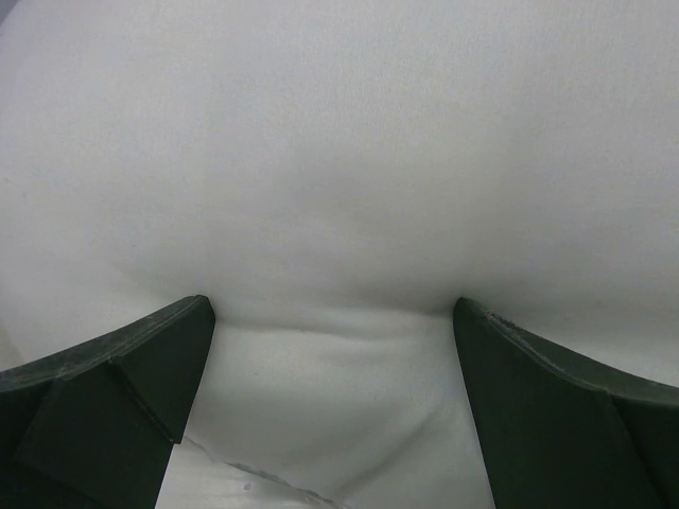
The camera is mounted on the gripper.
[request] How much farther into the scene does the surface at [296, 491] lie than the surface at [111, 464]?
[reply] 0.059 metres
[request] How far off is the surface at [400, 167] from whoever took this picture?
[reply] 0.126 metres
[request] Find the depth of the surface at [424, 53].
[reply] 0.124 metres
[request] How much distance lies between the surface at [294, 467] and the surface at [424, 53], point to point?
[reply] 0.144 metres
[request] Now determine: the surface at [379, 197] or the surface at [294, 467], which is farther from the camera?
[reply] The surface at [294, 467]
